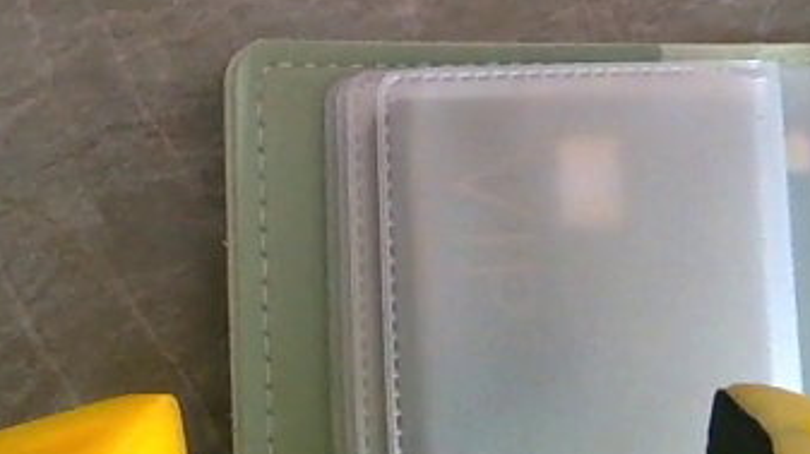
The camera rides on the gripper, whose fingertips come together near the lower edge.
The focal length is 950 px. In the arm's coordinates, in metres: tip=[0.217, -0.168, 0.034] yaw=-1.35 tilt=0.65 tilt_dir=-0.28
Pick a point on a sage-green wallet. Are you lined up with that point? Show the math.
Sage-green wallet: pixel (277, 80)
Going straight down, the gripper lands at: (398, 408)
Gap right in the image ≈ -0.012 m
Gap up in the image ≈ 0.039 m
Image right, in the arm's axes = (cos(yaw), sin(yaw)) = (cos(-1.35), sin(-1.35)) = (0.219, -0.976)
Image up, in the arm's axes = (-sin(yaw), cos(yaw)) = (0.976, 0.219)
Move = gap right × image right + gap up × image up = -0.012 × (0.219, -0.976) + 0.039 × (0.976, 0.219) = (0.035, 0.020) m
Goal = tip + move = (0.217, -0.168) + (0.035, 0.020) = (0.252, -0.148) m
Length of the move = √(0.035² + 0.020²) = 0.040 m
Lined up (within 0.02 m)? 0.040 ≥ 0.02, so no
